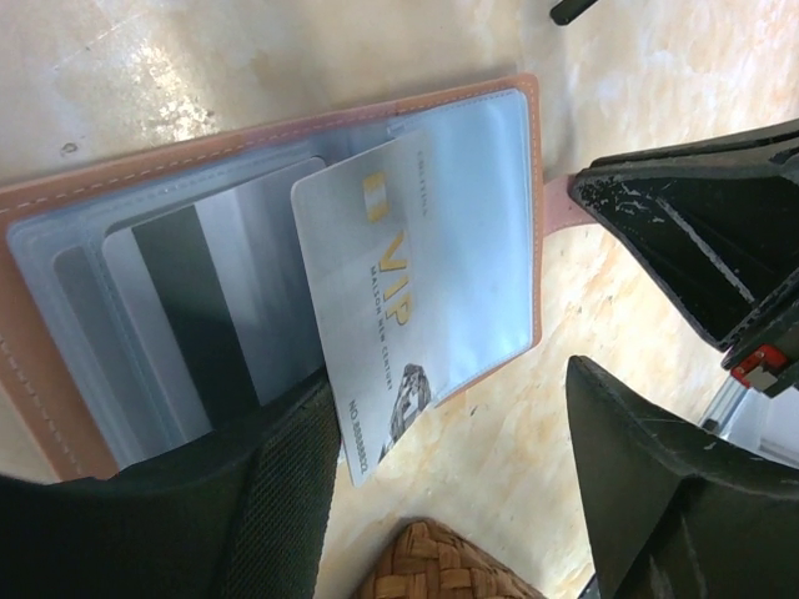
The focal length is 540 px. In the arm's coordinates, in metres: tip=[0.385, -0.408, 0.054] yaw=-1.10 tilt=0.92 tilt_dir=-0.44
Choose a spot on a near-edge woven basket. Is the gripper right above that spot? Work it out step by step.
Near-edge woven basket: pixel (432, 567)
Going straight down, the gripper lands at: (416, 350)
Error right in the picture ≈ 0.007 m
Error up in the picture ≈ -0.091 m
Picture right, in the arm's axes = (cos(yaw), sin(yaw)) = (cos(-1.10), sin(-1.10)) = (0.454, -0.891)
Picture up, in the arm's axes = (-sin(yaw), cos(yaw)) = (0.891, 0.454)
Move = error right · picture right + error up · picture up = 0.007 · (0.454, -0.891) + (-0.091) · (0.891, 0.454) = (-0.078, -0.048) m
Goal = tip + move = (0.385, -0.408) + (-0.078, -0.048) = (0.307, -0.456) m
Length of the move = √((-0.078)² + (-0.048)²) = 0.092 m
Lined up (within 0.02 m)? 0.092 ≥ 0.02, so no
